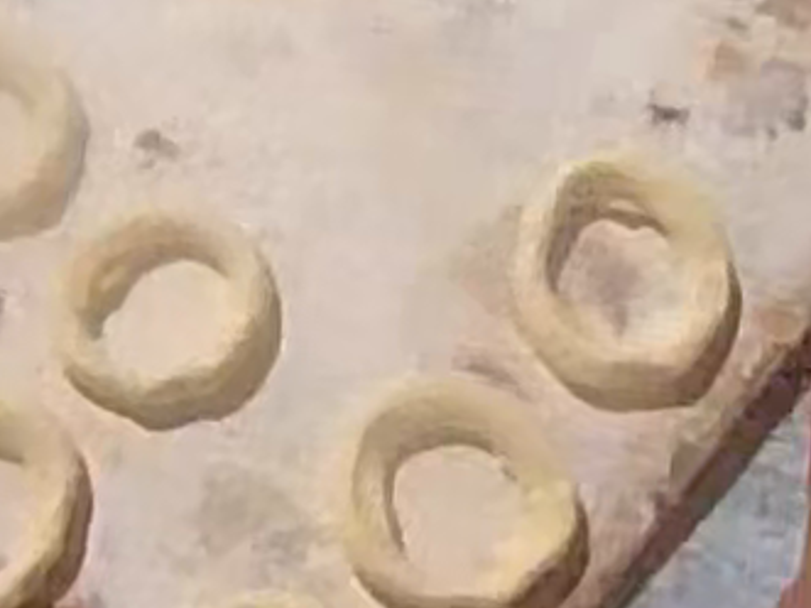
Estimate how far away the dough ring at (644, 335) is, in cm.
47.5
